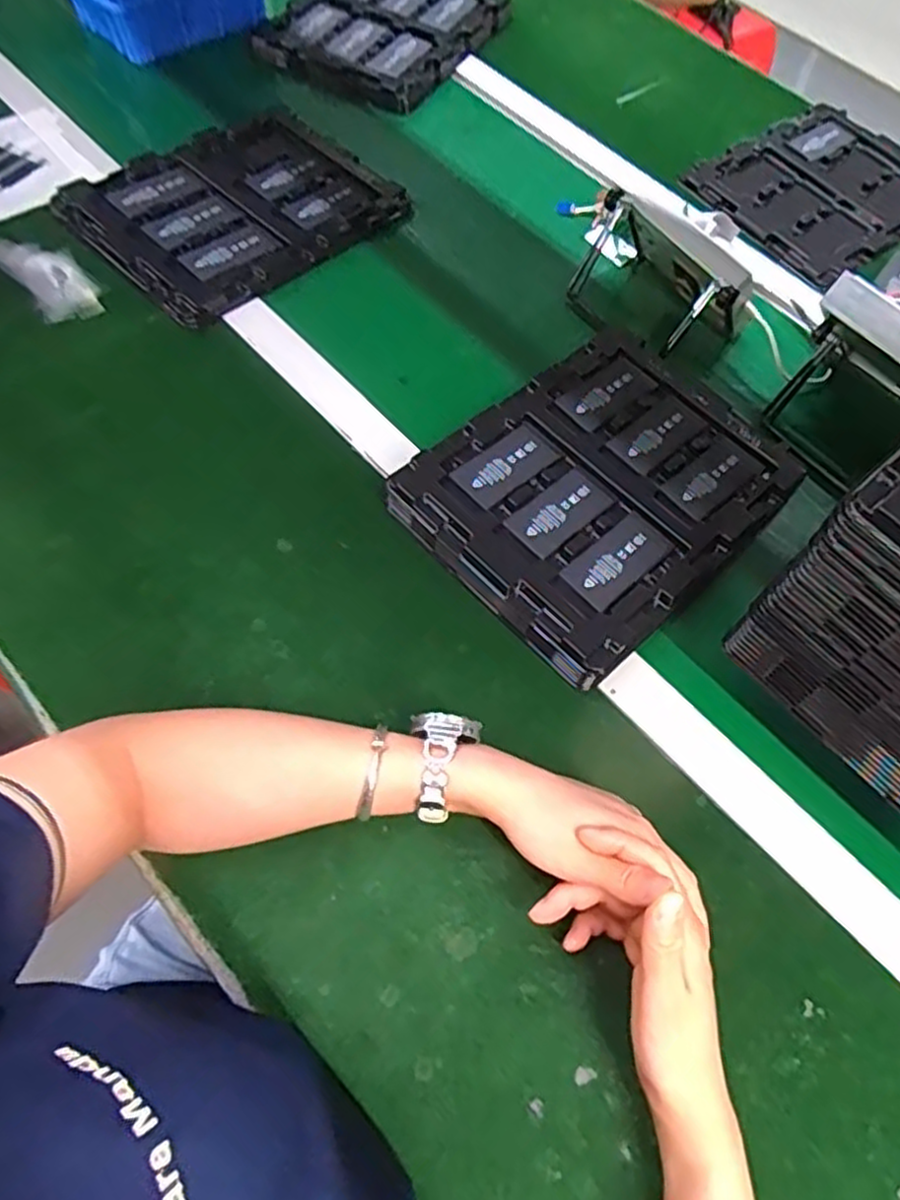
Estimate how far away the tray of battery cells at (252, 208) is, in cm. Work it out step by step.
Endpoints: (51, 199), (411, 212)
True span: about 35.3 cm
Apparent span = sqrt((411 - 51)^2 + (212 - 199)^2) = 360 px
Focal length: about 730 px
Distance from the camera = focal length * true span / apparent span = 730 * 35.3 / 360 = 71.6 cm
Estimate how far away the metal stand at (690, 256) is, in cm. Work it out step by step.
Endpoints: (567, 285), (754, 285)
True span: about 17.7 cm
Apparent span = 754 - 567 = 187 px
Distance from the camera = focal length * true span / apparent span = 730 * 17.7 / 187 = 69.1 cm
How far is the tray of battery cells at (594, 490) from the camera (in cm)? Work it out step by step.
Endpoints: (482, 605), (703, 387)
True span: about 24.7 cm
Apparent span = sqrt((703 - 482)^2 + (605 - 387)^2) = 310 px
Distance from the camera = focal length * true span / apparent span = 730 * 24.7 / 310 = 58.2 cm
